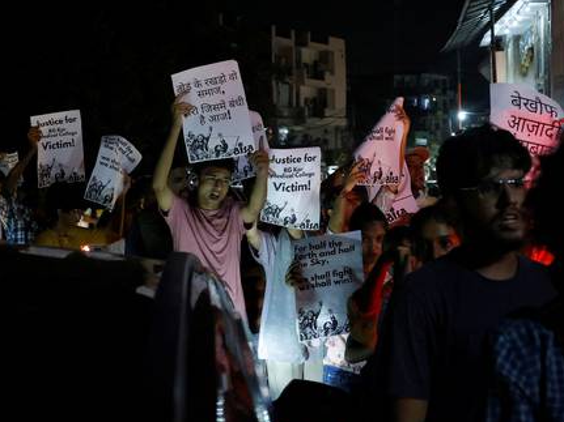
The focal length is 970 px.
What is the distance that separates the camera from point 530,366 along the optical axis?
7.25ft

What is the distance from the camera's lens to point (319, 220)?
8799mm

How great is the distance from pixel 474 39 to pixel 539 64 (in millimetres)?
7730

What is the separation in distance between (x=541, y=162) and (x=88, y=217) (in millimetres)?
8001

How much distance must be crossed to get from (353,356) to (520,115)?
2.49m

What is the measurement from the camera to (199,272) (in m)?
2.82

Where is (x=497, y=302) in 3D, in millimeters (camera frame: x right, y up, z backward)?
(665, -282, -3000)

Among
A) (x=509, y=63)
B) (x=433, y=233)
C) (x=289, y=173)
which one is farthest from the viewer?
(x=509, y=63)

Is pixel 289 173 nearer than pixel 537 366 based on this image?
No

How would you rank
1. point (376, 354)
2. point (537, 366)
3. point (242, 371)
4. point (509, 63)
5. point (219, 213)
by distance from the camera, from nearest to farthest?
point (537, 366)
point (242, 371)
point (376, 354)
point (219, 213)
point (509, 63)

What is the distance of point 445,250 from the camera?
16.5ft

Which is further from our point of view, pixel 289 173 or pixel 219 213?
pixel 289 173

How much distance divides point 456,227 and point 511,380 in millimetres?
2446

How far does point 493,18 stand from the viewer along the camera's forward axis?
26489 millimetres

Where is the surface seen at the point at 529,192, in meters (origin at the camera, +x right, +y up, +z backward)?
(0.65, 0.05, -2.58)

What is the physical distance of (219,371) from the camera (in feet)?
7.25

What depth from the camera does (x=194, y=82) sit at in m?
7.95

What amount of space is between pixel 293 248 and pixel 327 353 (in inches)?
31.0

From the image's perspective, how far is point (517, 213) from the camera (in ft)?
10.3

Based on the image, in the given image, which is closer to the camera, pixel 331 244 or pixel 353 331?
pixel 353 331

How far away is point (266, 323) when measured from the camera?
699 centimetres

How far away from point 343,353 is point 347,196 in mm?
2792

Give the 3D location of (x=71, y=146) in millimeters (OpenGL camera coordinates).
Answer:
(-2283, 695, -10567)
